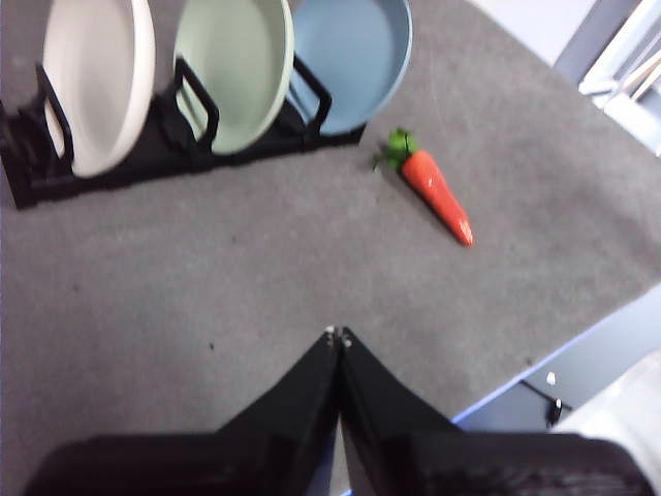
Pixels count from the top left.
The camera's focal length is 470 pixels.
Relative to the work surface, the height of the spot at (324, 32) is 9.3 cm.
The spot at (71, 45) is 8.1 cm above the work surface.
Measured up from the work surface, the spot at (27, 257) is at 0.0 cm.
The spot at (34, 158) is 2.2 cm above the work surface.
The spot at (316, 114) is 4.5 cm above the work surface.
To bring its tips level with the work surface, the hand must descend 26.3 cm.
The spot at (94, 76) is 7.8 cm above the work surface.
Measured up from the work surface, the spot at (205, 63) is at 6.2 cm.
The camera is 37.8 cm above the work surface.
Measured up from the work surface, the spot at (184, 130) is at 2.4 cm.
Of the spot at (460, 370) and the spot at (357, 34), the spot at (460, 370) is lower.
